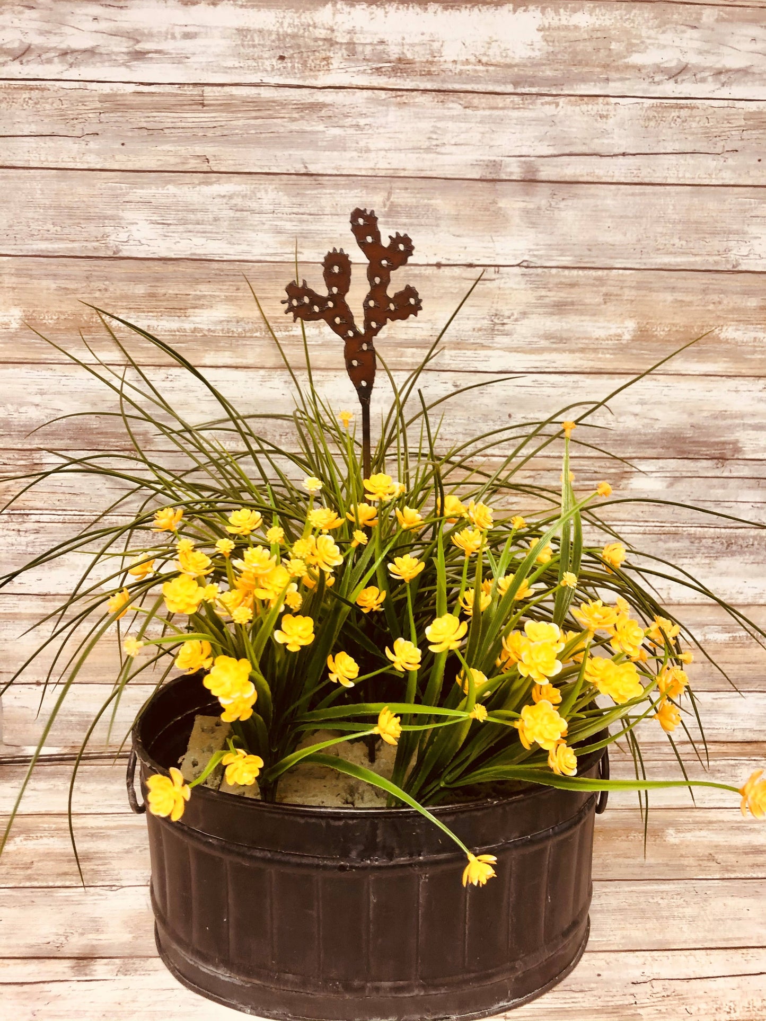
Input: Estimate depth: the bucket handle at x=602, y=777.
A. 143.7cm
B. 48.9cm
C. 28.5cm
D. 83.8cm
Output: D. 83.8cm
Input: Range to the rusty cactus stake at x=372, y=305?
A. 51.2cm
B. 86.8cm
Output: B. 86.8cm
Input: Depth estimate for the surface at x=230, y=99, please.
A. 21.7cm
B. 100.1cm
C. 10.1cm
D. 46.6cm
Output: B. 100.1cm
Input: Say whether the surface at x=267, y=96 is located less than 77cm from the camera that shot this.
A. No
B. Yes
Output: A. No
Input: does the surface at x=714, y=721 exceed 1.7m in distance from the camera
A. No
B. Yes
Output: A. No
